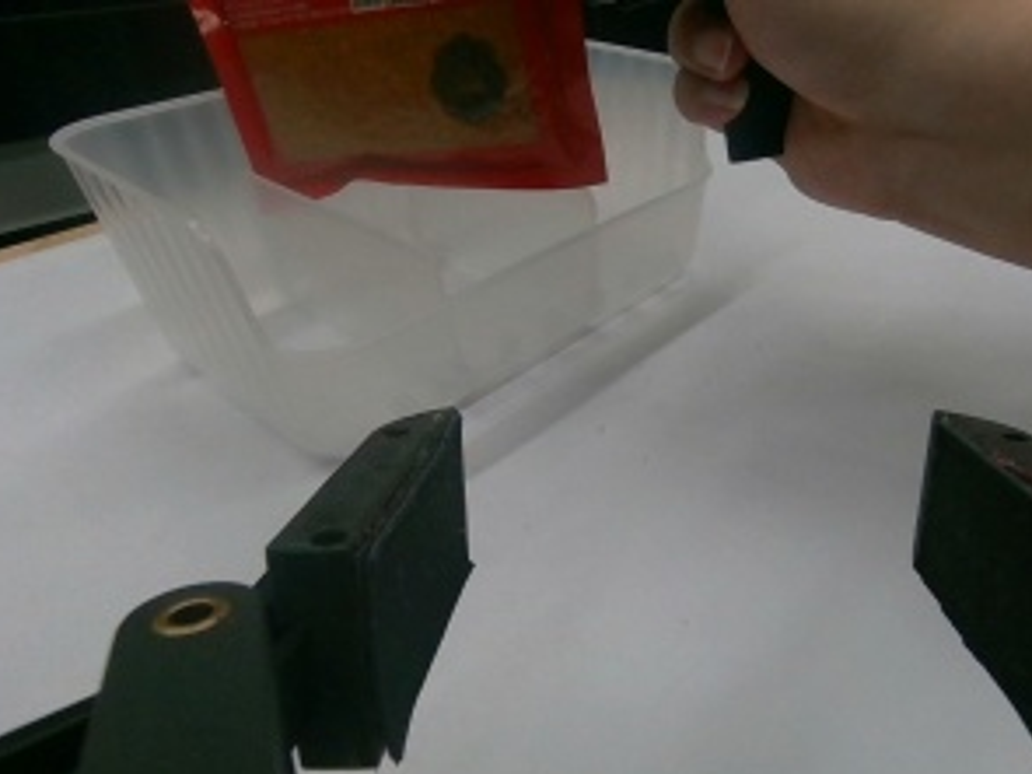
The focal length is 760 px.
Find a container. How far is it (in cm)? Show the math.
Location: (358, 306)
Edges: (141, 289), (697, 223)
Span in the image = √((697 - 141)² + (289 - 223)²) = 560 px
Physical span ≈ 23.1 cm
Distance from the camera = focal length × physical span / span in the image = 760 × 23.1 / 560 = 31.4 cm
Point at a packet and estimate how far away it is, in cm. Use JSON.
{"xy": [400, 92], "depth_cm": 28.0}
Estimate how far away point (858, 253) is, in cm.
40.0
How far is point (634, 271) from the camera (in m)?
0.340
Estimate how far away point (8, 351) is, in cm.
32.0
